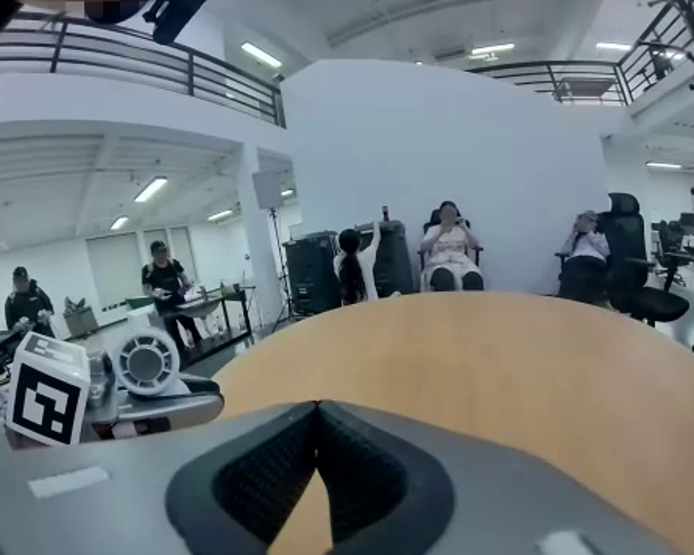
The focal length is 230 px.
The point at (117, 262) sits 4.05 m from the camera.
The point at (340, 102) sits 2.37 m from the camera.
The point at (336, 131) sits 2.48 m from the camera.
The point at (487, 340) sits 0.42 m from the camera.
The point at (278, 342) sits 0.54 m from the camera.
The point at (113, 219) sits 3.29 m from the camera.
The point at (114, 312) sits 4.17 m from the camera.
